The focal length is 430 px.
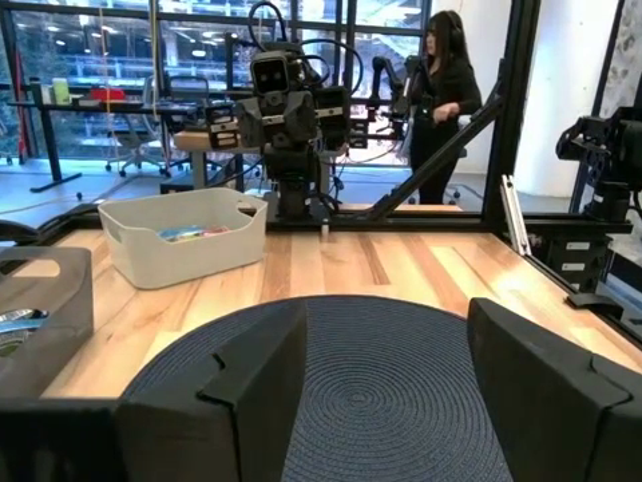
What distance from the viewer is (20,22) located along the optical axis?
12.726 feet

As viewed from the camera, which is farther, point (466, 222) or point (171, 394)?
point (466, 222)

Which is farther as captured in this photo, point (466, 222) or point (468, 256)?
point (466, 222)

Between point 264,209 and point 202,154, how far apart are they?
1.458 metres

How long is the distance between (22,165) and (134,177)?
116.0 cm

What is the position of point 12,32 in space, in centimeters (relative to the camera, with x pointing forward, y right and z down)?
(390.3, -264.5, -179.0)

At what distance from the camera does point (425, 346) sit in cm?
43.0

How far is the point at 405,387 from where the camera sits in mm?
370

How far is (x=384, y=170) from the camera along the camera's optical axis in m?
4.445

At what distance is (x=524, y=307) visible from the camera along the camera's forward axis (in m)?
0.516

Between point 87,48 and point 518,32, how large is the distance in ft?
13.894

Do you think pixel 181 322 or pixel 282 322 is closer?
pixel 282 322

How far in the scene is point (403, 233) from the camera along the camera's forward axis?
76.4 centimetres

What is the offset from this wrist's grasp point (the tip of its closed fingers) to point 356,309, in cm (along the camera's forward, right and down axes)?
(38.9, 2.4, 5.9)

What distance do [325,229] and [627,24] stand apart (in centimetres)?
243.6

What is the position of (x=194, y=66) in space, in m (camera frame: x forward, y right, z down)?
(3.889, -1.104, -1.533)

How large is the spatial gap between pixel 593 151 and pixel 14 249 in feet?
2.903

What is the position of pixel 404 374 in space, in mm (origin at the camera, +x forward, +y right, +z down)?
(388, 76, 121)

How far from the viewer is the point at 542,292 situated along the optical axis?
0.553 m

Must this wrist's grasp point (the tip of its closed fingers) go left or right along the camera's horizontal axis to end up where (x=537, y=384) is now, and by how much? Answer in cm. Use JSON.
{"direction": "right", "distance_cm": 1.9}

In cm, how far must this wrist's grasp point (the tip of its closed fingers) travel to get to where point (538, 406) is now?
4.3

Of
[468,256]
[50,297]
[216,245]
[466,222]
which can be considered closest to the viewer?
[50,297]

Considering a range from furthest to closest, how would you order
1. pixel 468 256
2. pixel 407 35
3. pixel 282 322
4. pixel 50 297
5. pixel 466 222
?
pixel 407 35 > pixel 466 222 > pixel 468 256 > pixel 50 297 > pixel 282 322

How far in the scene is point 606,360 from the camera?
6.8cm

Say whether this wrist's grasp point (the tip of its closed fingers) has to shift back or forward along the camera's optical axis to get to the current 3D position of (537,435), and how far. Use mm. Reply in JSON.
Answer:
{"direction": "back", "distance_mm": 37}

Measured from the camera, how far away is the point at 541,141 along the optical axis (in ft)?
12.665

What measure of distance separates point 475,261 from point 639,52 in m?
2.233
